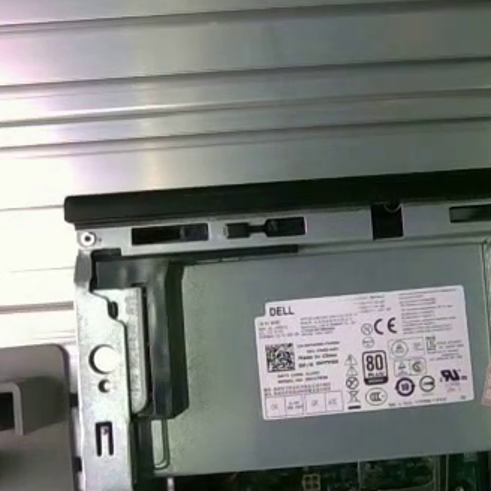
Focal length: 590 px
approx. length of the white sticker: 7.7 centimetres
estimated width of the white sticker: 4.2 centimetres
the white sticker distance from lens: 21.6 centimetres
